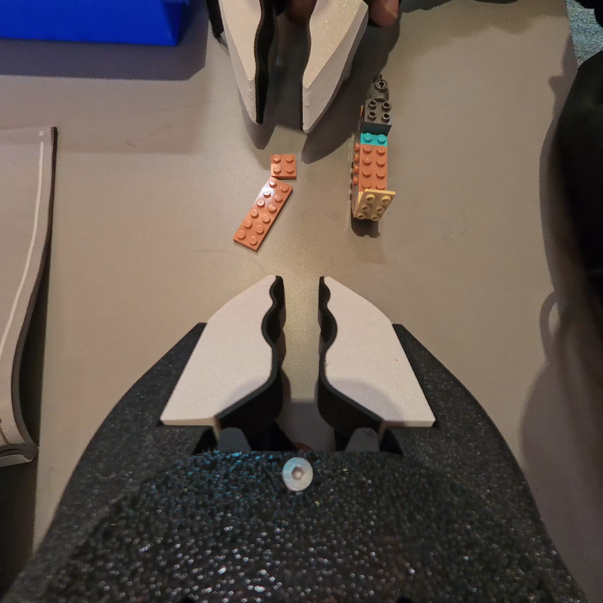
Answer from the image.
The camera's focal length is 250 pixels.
From where this photo was taken, how far away is the point at (x=223, y=41)? I need it in centimetres.
about 18.7 centimetres

Please identify which of the point at (x=178, y=578) and the point at (x=532, y=327) is nearest the camera.
the point at (x=178, y=578)

depth from camera for the point at (x=463, y=296)
I need it in centimetres.
about 15.2 centimetres

Between the point at (x=301, y=430) and the point at (x=157, y=199), which is nearer the lens?
the point at (x=301, y=430)

In this picture, how far from the camera is the point at (x=248, y=238)? I need it in centimetres.
about 15.1 centimetres

Distance, the point at (x=532, y=327) to the point at (x=301, y=430)? I need it in centimetres.
about 14.6 centimetres

